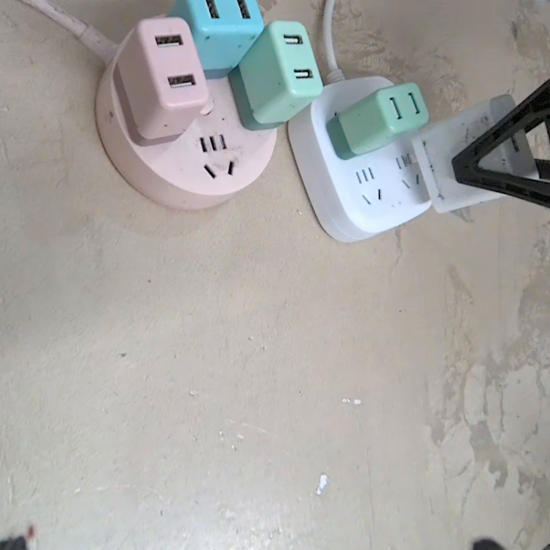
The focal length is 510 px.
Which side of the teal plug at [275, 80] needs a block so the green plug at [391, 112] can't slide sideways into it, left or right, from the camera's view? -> Right.
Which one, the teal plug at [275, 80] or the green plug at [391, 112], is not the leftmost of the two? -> The green plug.
